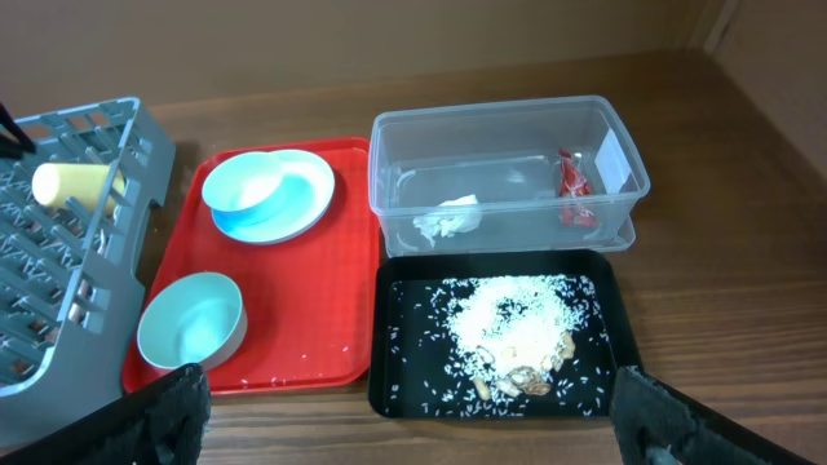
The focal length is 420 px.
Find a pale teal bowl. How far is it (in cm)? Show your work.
Pixel: (194, 320)
Edges: (141, 321), (246, 321)
Size in the image = 246 - 141 = 105 px
True size ~ 11.6 cm
Distance from the camera = focal length * true size / size in the image = 420 * 11.6 / 105 = 46.4 cm
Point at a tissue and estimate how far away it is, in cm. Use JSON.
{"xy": [441, 225], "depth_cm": 50.7}
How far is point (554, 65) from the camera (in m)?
0.783
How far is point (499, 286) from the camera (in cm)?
50.1
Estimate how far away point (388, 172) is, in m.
0.590
